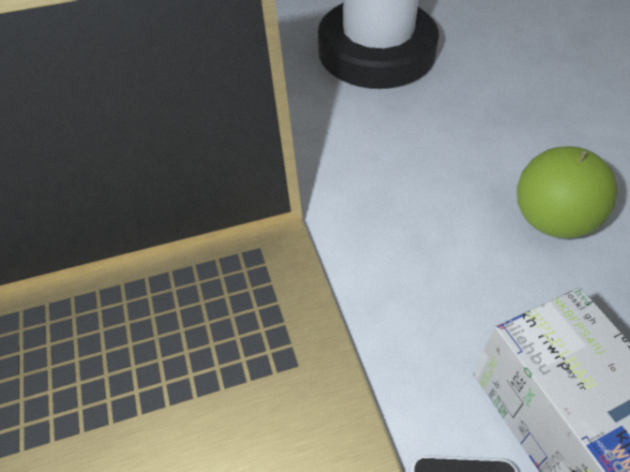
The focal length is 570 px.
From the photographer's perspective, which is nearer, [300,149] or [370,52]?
[300,149]

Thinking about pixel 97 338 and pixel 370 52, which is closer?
pixel 97 338

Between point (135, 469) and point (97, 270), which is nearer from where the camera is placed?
point (135, 469)

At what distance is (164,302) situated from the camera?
1.463 feet

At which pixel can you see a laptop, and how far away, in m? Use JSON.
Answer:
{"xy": [116, 248], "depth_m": 0.460}

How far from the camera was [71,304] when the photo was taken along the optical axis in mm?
448

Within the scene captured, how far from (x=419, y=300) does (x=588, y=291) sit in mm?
137

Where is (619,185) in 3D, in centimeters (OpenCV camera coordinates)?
(28.2, -4.7, 52.7)

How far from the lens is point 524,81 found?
2.048ft

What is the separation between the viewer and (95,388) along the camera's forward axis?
40.5 cm

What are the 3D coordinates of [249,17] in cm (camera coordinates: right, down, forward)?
(-4.3, -14.4, 37.8)

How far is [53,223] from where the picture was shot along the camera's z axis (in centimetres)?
43.0

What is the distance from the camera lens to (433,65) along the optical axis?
0.644 m

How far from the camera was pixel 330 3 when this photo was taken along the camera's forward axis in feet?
2.382

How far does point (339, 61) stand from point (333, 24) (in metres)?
0.057

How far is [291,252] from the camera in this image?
1.555ft

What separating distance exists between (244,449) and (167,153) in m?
0.214

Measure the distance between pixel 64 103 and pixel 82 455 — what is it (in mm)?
230
